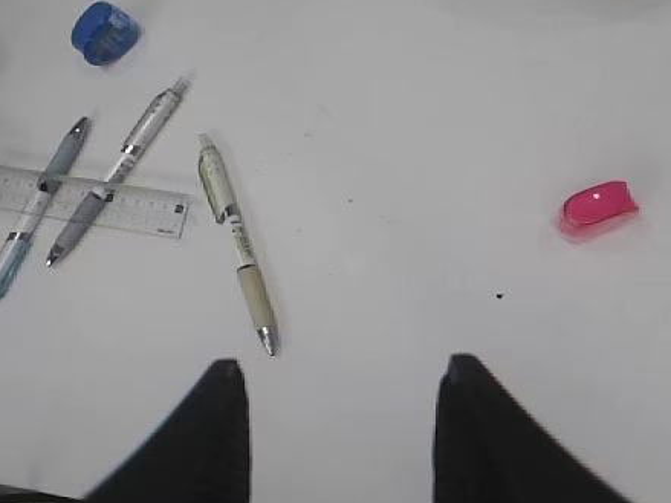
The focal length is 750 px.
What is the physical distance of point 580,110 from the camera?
16.68 inches

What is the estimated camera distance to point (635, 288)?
39.7 cm

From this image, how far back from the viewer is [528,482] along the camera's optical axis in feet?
0.269

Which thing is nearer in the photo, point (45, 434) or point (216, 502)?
point (216, 502)

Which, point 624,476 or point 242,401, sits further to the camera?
point 624,476

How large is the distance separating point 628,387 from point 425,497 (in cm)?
12.0

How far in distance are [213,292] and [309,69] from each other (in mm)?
153

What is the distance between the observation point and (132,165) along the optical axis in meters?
0.492

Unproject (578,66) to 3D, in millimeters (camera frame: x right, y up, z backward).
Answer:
(140, 107, -429)

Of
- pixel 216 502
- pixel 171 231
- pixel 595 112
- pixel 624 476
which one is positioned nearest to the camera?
pixel 216 502

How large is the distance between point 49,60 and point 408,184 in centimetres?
27.7

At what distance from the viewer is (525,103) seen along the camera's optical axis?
43.3cm

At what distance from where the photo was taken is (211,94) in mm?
490

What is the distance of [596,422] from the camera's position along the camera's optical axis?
1.278ft

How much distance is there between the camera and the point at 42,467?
1.537 ft

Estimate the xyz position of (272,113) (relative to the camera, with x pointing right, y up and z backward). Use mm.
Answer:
(-40, 88, -475)

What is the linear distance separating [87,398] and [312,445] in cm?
14.7

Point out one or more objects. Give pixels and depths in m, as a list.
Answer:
- ruler (83, 201): 0.487 m
- blue sharpener (104, 32): 0.487 m
- pink sharpener (599, 208): 0.376 m
